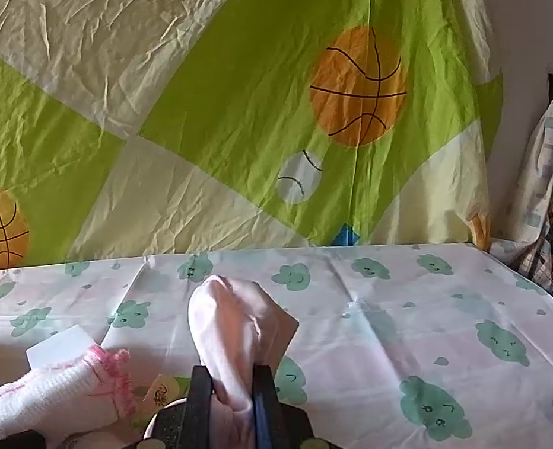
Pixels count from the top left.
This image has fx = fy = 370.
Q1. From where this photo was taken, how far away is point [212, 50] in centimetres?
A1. 40.0

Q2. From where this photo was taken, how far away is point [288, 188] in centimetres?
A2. 47.5

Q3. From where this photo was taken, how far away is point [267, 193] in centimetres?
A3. 47.6

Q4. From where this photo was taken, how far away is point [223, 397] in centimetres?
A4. 9.6

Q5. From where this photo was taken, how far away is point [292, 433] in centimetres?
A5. 7.7

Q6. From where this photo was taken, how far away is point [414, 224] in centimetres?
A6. 50.3

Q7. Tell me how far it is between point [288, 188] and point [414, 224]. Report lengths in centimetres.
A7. 19.0

